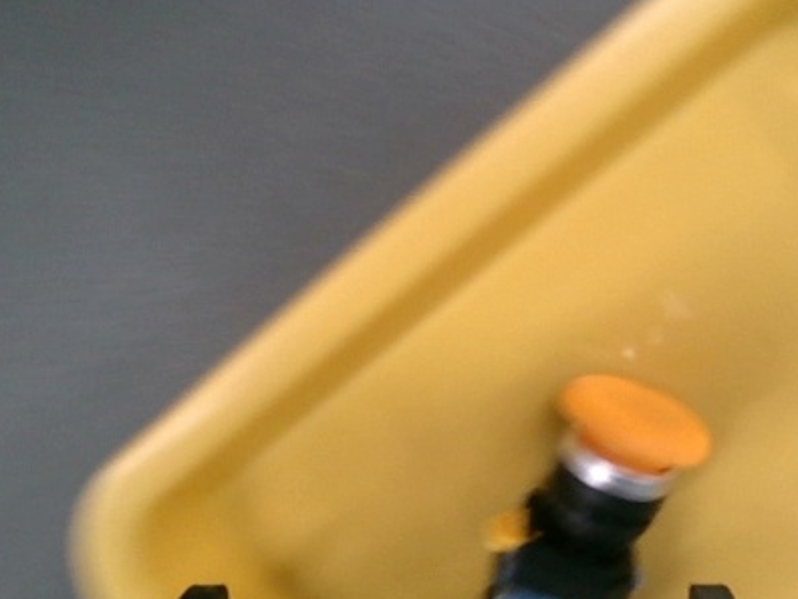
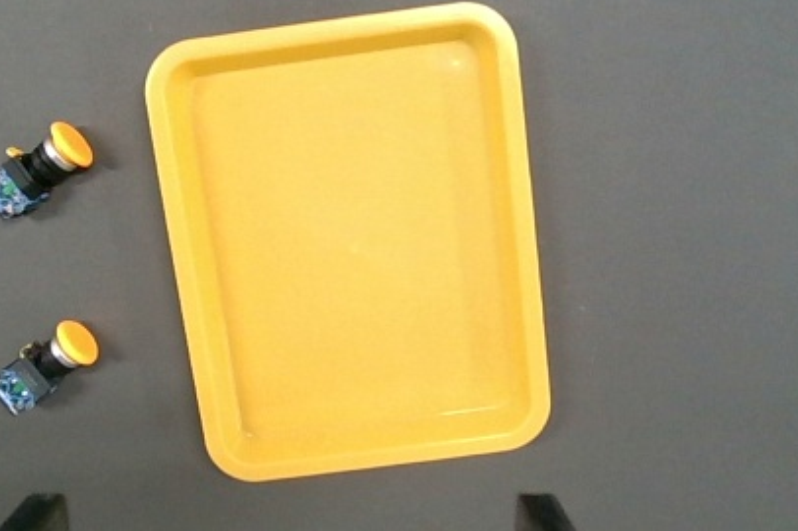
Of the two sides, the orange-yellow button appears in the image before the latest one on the right.
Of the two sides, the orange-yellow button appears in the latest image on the left.
